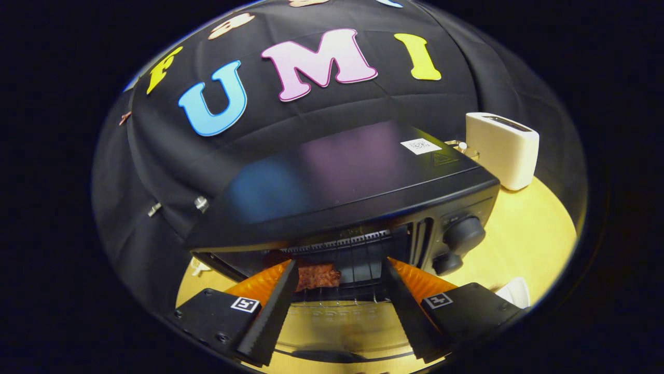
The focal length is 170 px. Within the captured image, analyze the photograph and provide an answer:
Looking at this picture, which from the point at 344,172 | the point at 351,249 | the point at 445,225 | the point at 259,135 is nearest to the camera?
the point at 445,225

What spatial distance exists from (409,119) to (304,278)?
64.9cm

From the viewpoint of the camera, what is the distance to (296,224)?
0.111m

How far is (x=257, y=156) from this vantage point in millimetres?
587

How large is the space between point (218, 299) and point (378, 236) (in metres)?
0.244

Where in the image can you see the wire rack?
[353, 291]

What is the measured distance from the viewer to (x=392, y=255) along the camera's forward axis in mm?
233

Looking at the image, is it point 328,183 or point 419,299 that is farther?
point 328,183

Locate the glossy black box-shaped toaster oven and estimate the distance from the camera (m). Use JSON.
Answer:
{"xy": [342, 181], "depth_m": 0.136}

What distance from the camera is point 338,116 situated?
0.529 meters

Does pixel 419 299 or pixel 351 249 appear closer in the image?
pixel 419 299

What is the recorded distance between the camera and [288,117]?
517 mm

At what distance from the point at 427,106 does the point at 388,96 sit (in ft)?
0.568

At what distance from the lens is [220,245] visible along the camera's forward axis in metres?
0.118

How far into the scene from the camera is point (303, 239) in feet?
0.343

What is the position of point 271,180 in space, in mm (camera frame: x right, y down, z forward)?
(-77, -18, 189)

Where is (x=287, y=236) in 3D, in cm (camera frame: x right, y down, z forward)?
(-3.2, 3.2, 10.5)

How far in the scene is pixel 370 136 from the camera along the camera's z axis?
0.211m

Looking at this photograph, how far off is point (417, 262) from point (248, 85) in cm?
70.6
